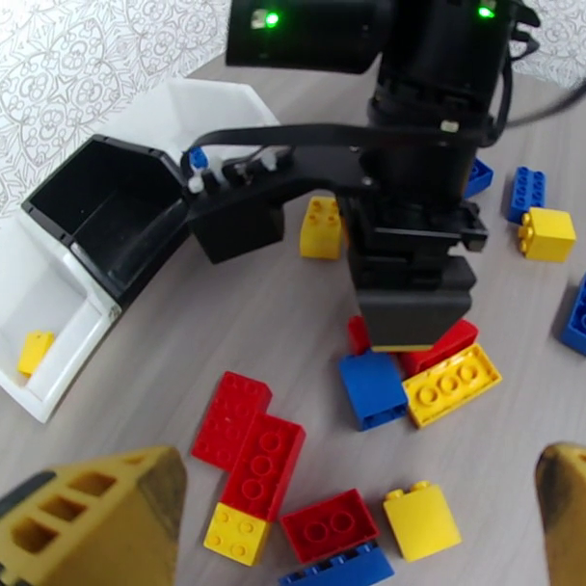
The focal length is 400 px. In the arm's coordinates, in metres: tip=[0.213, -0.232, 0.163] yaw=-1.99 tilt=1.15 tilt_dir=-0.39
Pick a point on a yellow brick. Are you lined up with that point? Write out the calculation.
Yellow brick: pixel (420, 518)
Where the gripper would land, going straight down: (369, 515)
Gap right in the image ≈ 0.027 m
Gap up in the image ≈ -0.004 m
Image right, in the arm's axes = (cos(yaw), sin(yaw)) = (cos(-1.99), sin(-1.99)) = (-0.407, -0.913)
Image up, in the arm's axes = (-sin(yaw), cos(yaw)) = (0.913, -0.407)
Move = gap right * image right + gap up * image up = 0.027 * (-0.407, -0.913) + (-0.004) * (0.913, -0.407) = (-0.015, -0.023) m
New position = tip + move = (0.213, -0.232) + (-0.015, -0.023) = (0.198, -0.255) m
Length of the move = sqrt((-0.015)^2 + (-0.023)^2) = 0.027 m
Lined up (within 0.02 m)? 0.027 >= 0.02, so no
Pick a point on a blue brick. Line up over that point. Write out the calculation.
Blue brick: pixel (583, 334)
Where the gripper would land, going straight down: (369, 515)
Gap right in the image ≈ 0.158 m
Gap up in the image ≈ 0.108 m
Image right, in the arm's axes = (cos(yaw), sin(yaw)) = (cos(-1.99), sin(-1.99)) = (-0.407, -0.913)
Image up, in the arm's axes = (-sin(yaw), cos(yaw)) = (0.913, -0.407)
Move = gap right * image right + gap up * image up = 0.158 * (-0.407, -0.913) + 0.108 * (0.913, -0.407) = (0.034, -0.188) m
New position = tip + move = (0.213, -0.232) + (0.034, -0.188) = (0.247, -0.420) m
Length of the move = sqrt(0.034^2 + (-0.188)^2) = 0.191 m
Already lined up (within 0.02 m)? 0.191 >= 0.02, so no
